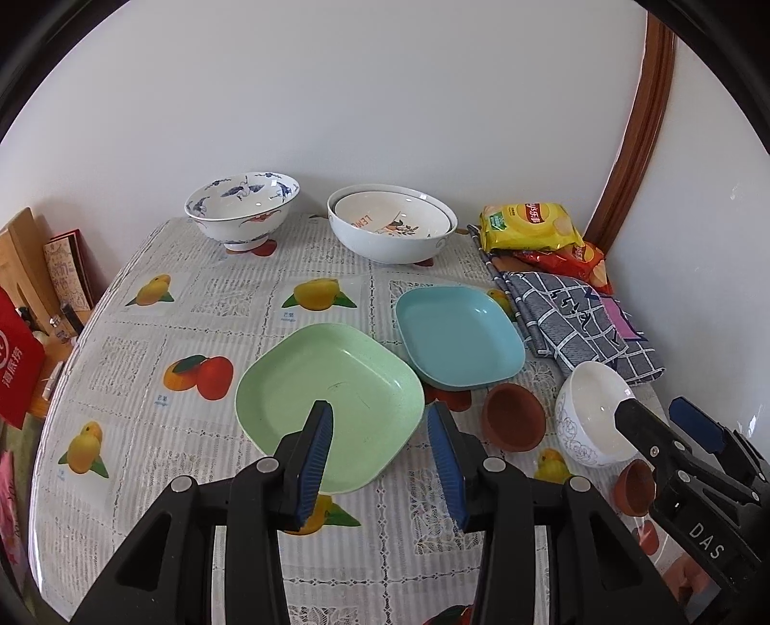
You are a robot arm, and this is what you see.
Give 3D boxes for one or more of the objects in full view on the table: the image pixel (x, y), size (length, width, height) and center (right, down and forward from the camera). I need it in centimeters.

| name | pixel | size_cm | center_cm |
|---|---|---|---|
| small brown bowl | [513, 419] | [7.1, 6.5, 2.8] | [12.2, 10.6, 25.8] |

